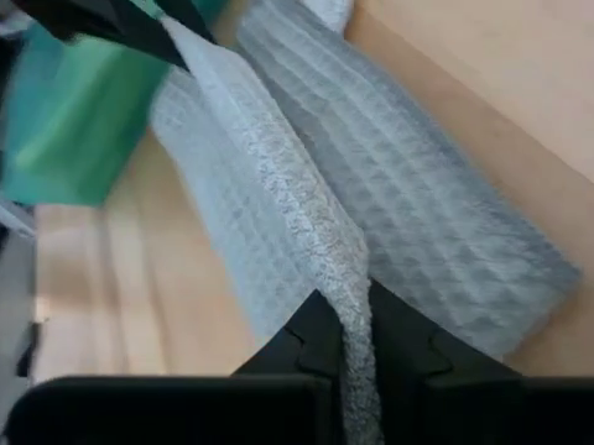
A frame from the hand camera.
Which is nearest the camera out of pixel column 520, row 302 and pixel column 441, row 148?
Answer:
pixel column 520, row 302
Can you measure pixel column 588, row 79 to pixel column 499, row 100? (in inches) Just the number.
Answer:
0.8
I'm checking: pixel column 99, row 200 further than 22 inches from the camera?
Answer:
No
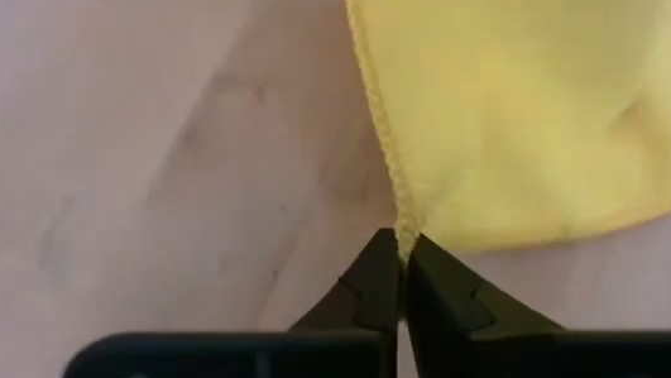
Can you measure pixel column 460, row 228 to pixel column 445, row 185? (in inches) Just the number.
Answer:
0.6
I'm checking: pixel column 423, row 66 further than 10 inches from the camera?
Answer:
No
